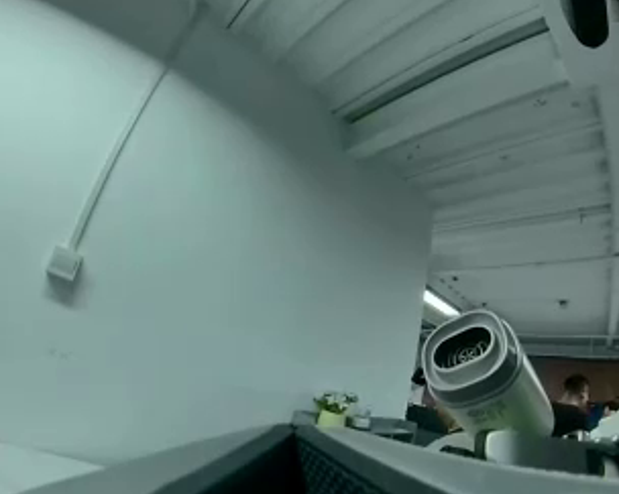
Question: Give me the range from the camera to point [453, 224]. Measure in centimeters.
Answer: About 228.4 centimetres.

Question: How far does point [532, 139] lie from the point of view of this shot in centimeters?
Answer: It's roughly 134.8 centimetres from the lens.

Question: How far does the camera sit from point [74, 122] in centimeters?
Answer: The depth is 77.9 centimetres.

Question: how far away is point [556, 183] from the camera in this shot
Measure in centimeters.
Answer: Its depth is about 156.0 centimetres.

